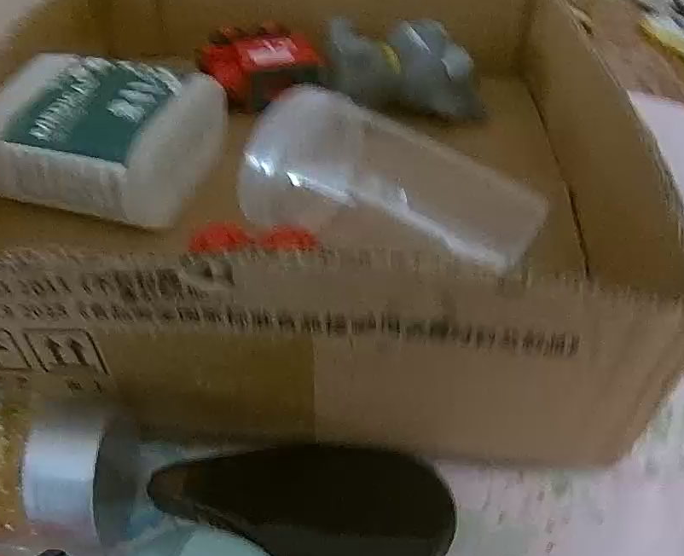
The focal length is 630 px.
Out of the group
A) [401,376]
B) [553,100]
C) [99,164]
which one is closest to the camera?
[401,376]

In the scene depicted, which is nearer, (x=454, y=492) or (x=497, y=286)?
(x=497, y=286)

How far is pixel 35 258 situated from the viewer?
130mm

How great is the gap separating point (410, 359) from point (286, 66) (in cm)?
18.0

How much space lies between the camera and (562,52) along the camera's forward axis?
0.273m

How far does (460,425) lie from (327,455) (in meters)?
0.038

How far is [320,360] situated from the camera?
0.492 feet

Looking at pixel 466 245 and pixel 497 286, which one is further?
pixel 466 245

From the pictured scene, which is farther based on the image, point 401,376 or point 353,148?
point 353,148

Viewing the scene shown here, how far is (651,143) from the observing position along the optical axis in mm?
182

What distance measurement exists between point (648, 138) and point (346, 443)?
0.135m

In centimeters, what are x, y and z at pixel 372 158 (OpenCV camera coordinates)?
(0.9, -3.6, 19.0)

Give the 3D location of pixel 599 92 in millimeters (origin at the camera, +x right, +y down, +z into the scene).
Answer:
(99, -75, 226)

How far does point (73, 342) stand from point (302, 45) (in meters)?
0.196

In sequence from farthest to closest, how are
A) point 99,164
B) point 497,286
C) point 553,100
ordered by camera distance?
point 553,100
point 99,164
point 497,286

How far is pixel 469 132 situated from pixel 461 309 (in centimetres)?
18.1

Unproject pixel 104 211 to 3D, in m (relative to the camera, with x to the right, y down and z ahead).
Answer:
(-0.083, -0.026, 0.216)

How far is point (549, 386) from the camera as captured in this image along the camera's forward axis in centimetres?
15.0

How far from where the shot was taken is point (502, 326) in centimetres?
13.6

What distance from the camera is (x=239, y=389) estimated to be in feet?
0.525

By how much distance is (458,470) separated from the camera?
18.4 centimetres

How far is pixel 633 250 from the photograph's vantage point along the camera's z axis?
0.605 ft

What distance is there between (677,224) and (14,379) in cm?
19.0
